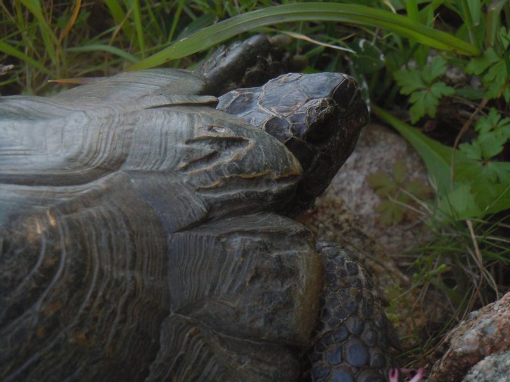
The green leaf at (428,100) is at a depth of 35 centimeters.
